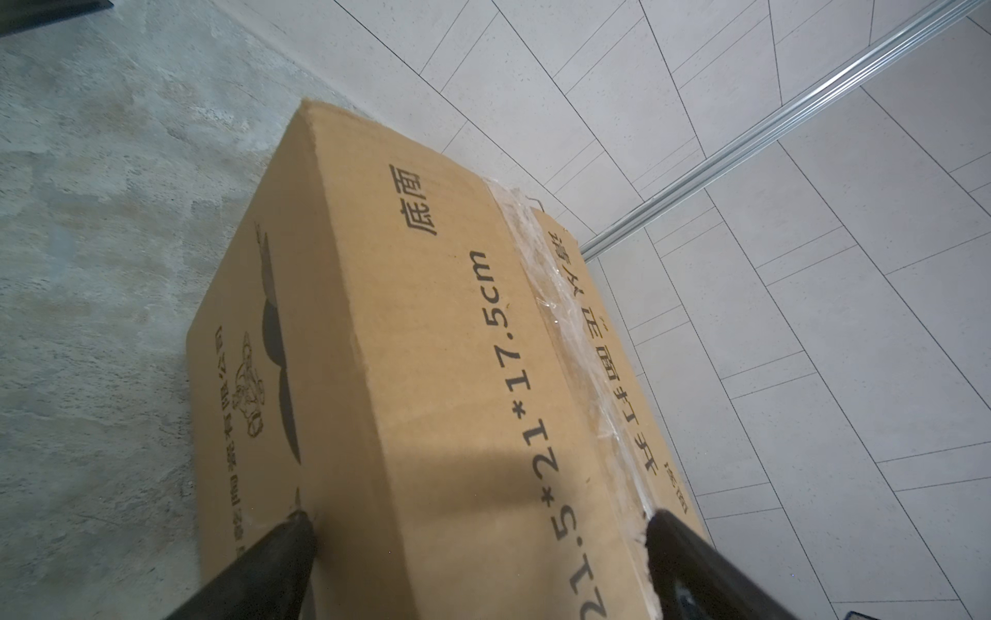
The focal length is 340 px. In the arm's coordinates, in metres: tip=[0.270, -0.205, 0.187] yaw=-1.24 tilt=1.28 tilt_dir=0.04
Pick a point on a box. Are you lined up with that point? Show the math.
Box: pixel (387, 407)
Spot straight below the gripper: (476, 531)
Error right in the picture ≈ -0.036 m
Error up in the picture ≈ 0.019 m
Picture right, in the arm's axes = (cos(yaw), sin(yaw)) = (cos(-1.24), sin(-1.24)) = (0.325, -0.946)
Picture up, in the arm's axes = (-sin(yaw), cos(yaw)) = (0.946, 0.325)
Move = error right · picture right + error up · picture up = -0.036 · (0.325, -0.946) + 0.019 · (0.946, 0.325) = (0.006, 0.040) m
New position = tip + move = (0.270, -0.205) + (0.006, 0.040) = (0.276, -0.165) m
Length of the move = √(0.006² + 0.040²) = 0.040 m
Lined up (within 0.02 m)? 0.040 ≥ 0.02, so no
